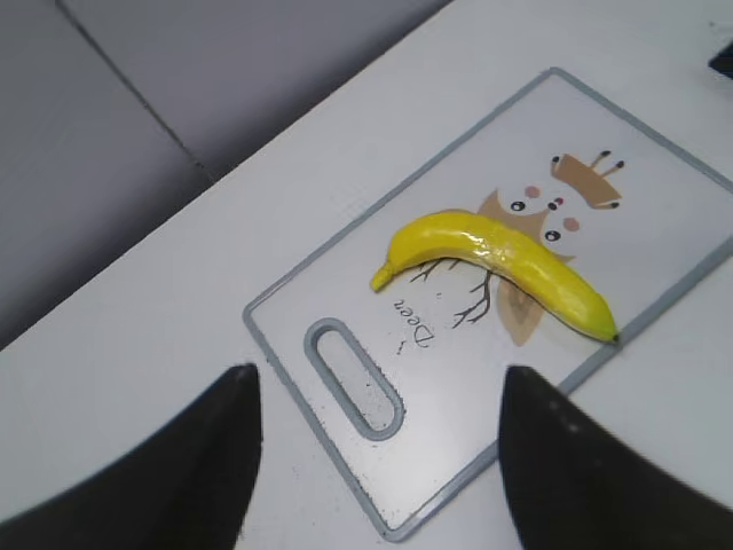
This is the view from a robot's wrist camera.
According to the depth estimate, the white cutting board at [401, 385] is 42.9 cm from the camera.
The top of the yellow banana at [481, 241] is 3.8 cm above the work surface.
